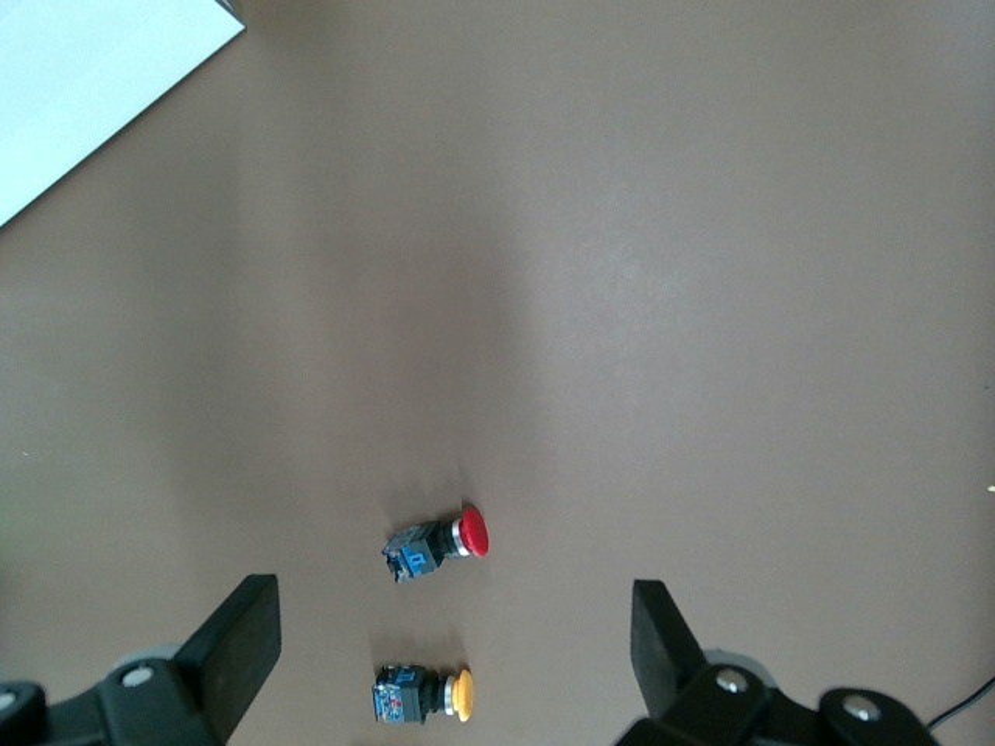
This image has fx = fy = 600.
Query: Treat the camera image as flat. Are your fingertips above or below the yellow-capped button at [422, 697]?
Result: Above
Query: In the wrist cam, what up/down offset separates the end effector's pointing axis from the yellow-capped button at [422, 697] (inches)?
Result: Down 9.7 inches
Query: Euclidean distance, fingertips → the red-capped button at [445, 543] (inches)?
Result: 12.5 inches
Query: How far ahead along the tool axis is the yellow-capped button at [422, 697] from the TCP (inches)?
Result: 12.2 inches
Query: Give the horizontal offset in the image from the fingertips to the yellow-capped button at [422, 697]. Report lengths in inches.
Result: Left 2.1 inches
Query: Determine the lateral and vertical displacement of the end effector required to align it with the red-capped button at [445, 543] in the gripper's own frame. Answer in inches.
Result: Left 1.2 inches and down 4.2 inches
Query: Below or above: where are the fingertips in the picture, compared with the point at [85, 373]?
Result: Below
